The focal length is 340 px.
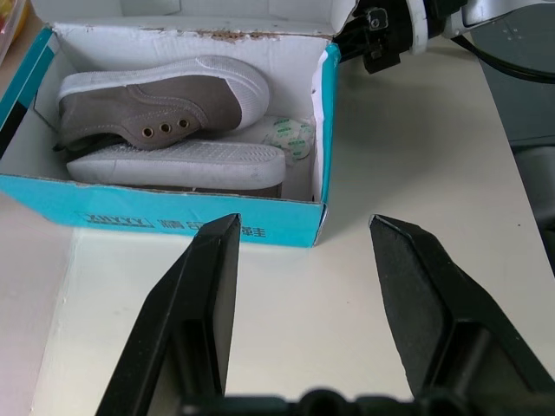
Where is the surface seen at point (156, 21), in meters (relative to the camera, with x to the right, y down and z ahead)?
(-0.089, -0.139, 0.249)

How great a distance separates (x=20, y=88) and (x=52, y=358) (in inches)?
7.45

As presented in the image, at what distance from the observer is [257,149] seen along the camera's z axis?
0.24 m

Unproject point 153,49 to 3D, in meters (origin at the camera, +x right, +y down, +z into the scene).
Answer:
(-0.092, -0.119, 0.253)

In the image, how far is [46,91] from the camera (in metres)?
0.25

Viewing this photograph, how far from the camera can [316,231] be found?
220 millimetres

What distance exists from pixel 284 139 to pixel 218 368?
0.798 ft

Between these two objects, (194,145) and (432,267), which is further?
(194,145)

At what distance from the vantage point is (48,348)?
24.2cm

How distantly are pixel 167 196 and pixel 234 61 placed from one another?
119 mm

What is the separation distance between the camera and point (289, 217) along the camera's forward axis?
0.668 ft

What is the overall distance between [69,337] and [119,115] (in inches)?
6.46

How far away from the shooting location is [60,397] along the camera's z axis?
0.743ft

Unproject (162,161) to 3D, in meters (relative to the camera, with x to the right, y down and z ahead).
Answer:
(-0.076, -0.032, 0.228)

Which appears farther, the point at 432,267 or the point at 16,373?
the point at 16,373

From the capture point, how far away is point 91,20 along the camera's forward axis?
0.852 ft

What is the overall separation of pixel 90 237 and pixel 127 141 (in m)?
0.09

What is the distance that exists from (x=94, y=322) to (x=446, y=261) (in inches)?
9.96

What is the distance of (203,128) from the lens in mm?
259

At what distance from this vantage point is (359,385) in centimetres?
20.6
